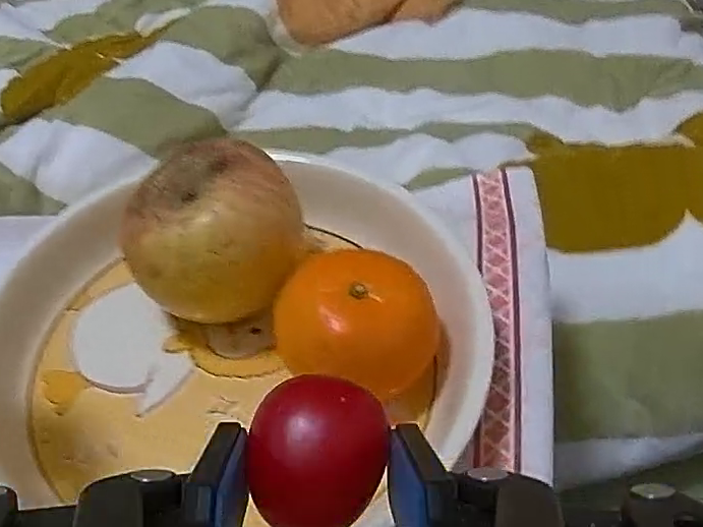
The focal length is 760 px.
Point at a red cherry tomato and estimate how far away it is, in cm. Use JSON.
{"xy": [315, 451], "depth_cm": 12.9}
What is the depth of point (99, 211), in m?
0.326
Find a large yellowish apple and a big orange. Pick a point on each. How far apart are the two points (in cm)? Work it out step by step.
Large yellowish apple: pixel (214, 235), depth: about 26.6 cm
Big orange: pixel (355, 317), depth: about 25.3 cm
Difference in the image plane: about 5.6 cm
Depth difference = 26.6 - 25.3 = 1.3 cm
Total distance = sqrt(difference in the image plane^2 + depth difference^2) = sqrt(5.6^2 + 1.3^2) = 5.7 cm
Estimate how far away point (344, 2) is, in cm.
81.1
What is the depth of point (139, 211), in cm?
28.3
